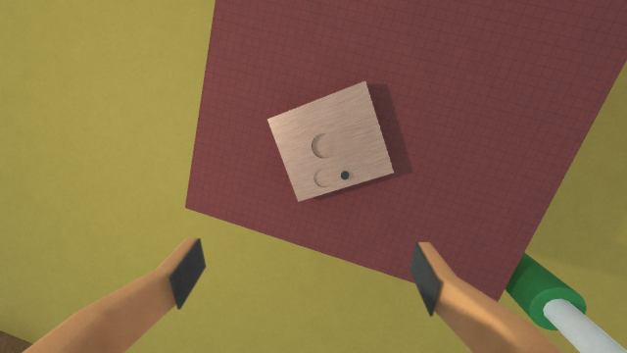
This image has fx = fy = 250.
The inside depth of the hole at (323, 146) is 1.0 centimetres.
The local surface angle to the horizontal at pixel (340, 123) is 0°.
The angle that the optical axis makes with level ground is 75°.
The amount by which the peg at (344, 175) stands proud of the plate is 0.9 centimetres.
